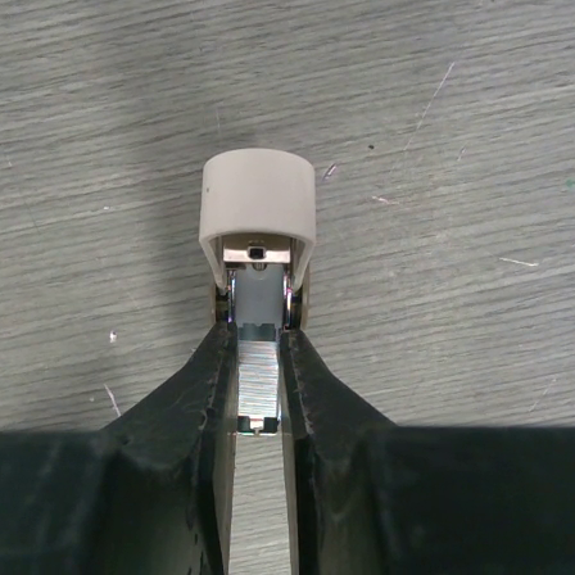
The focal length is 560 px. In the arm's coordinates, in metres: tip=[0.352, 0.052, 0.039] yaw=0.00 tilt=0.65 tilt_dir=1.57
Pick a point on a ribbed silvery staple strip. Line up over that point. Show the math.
Ribbed silvery staple strip: pixel (257, 376)
Spot straight below the gripper: (259, 341)
Error right in the image ≈ -0.001 m
Error up in the image ≈ -0.009 m
Image right, in the arm's axes = (cos(yaw), sin(yaw)) = (cos(0.00), sin(0.00)) = (1.000, 0.000)
Image up, in the arm's axes = (-sin(yaw), cos(yaw)) = (0.000, 1.000)
Move = error right × image right + error up × image up = -0.001 × (1.000, 0.000) + (-0.009) × (0.000, 1.000) = (-0.001, -0.009) m
Goal = tip + move = (0.352, 0.052) + (-0.001, -0.009) = (0.351, 0.043) m
Distance to move = √((-0.001)² + (-0.009)²) = 0.009 m
Lined up already (within 0.02 m)? 0.009 < 0.02, so yes
